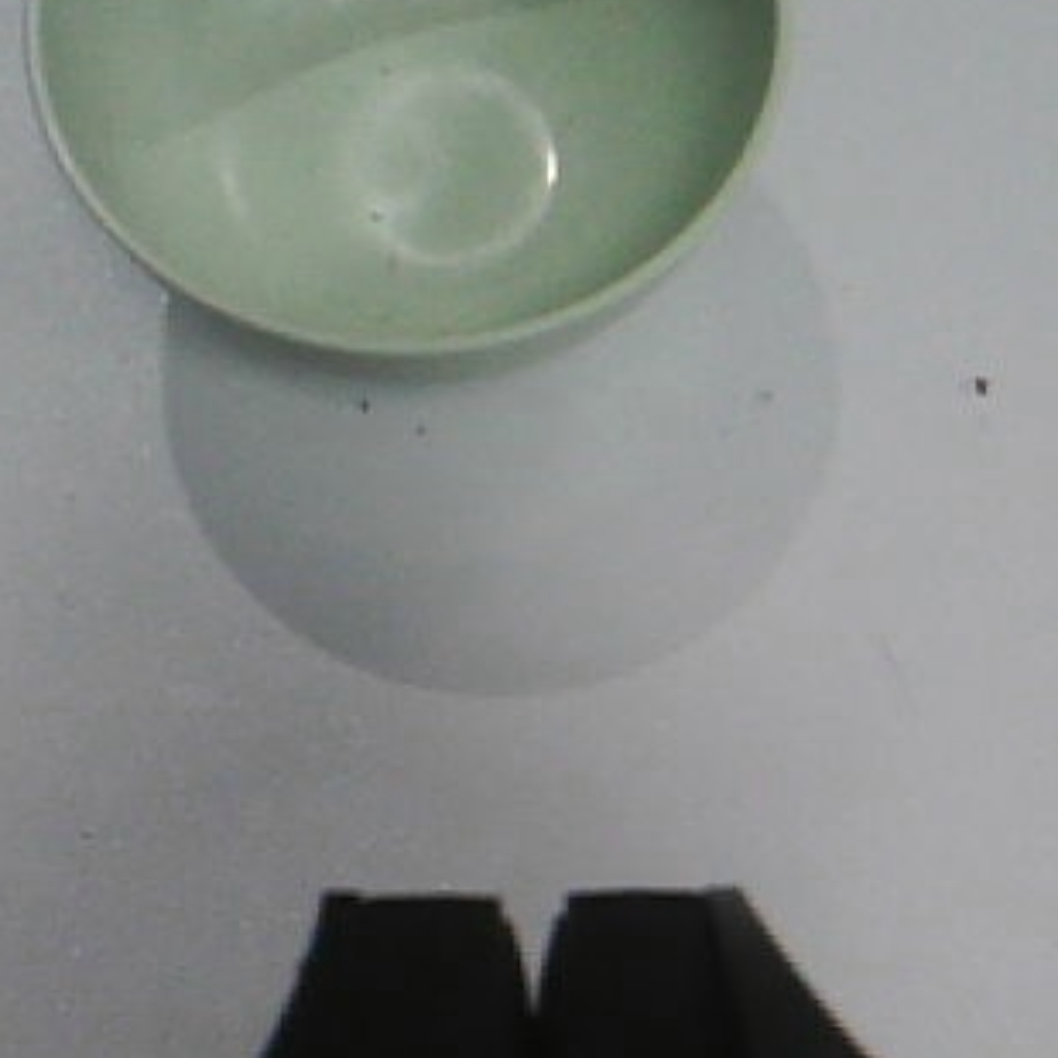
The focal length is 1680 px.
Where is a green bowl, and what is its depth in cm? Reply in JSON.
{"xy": [402, 59], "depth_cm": 36.7}
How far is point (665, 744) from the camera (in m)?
0.323
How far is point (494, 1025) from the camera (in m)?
0.095
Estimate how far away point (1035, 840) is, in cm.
31.6
